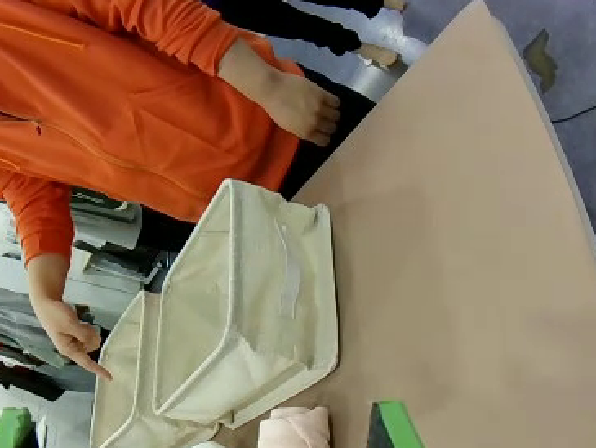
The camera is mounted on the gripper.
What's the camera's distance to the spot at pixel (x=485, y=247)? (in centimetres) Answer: Around 48.1 cm
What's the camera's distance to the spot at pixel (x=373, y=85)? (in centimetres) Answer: Around 230.4 cm
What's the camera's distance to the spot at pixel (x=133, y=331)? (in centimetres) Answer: Around 99.7 cm
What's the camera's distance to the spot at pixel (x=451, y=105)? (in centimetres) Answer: Around 56.9 cm
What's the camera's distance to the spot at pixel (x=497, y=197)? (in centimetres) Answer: Around 48.5 cm
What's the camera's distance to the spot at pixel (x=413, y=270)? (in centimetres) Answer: Around 55.6 cm
